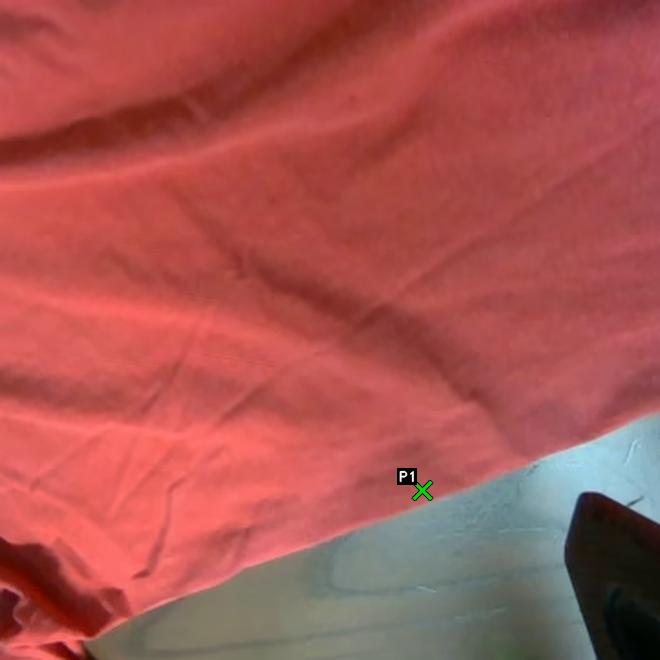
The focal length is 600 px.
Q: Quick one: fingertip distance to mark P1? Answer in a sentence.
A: Mark P1 lies roughly 161 mm from the fingertips.
